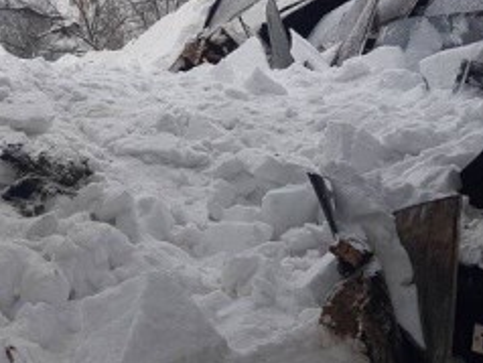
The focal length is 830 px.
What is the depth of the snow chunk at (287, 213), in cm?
381.8
